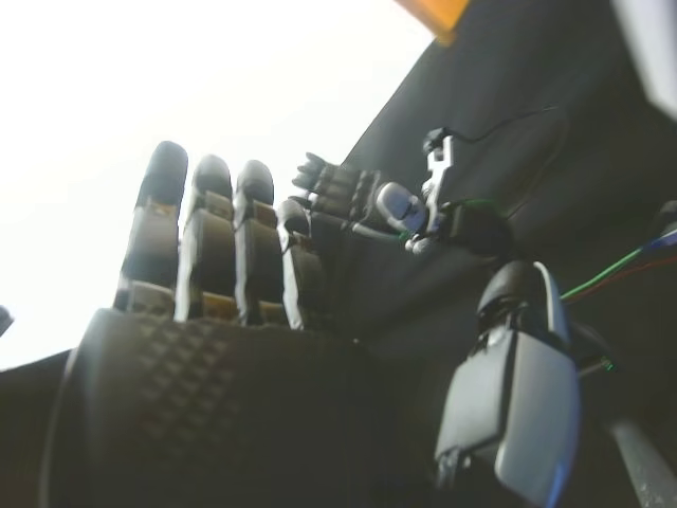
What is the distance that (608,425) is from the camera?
0.526m

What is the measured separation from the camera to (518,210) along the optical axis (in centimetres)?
66.2

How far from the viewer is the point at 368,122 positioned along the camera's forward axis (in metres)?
0.526

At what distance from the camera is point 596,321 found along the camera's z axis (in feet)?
1.902
